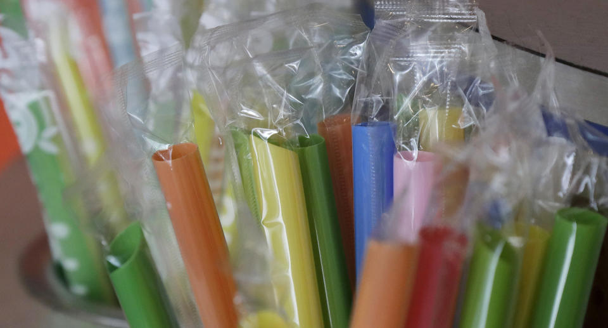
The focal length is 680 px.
[request] how wide would u say the blue straw @ (370, 179) is
In centimetres, please. No need to be exact.
[reply] 1 cm
[request] Would you say the dark green straw @ (137, 280) or the orange straw @ (342, 179) is farther from the camera?
A. the dark green straw
B. the orange straw
[reply] B
[request] Please determine how far apart the orange straw @ (342, 179) and the dark green straw @ (137, 280) are.
A. 32 cm
B. 7 cm
C. 65 cm
D. 15 cm
[reply] B
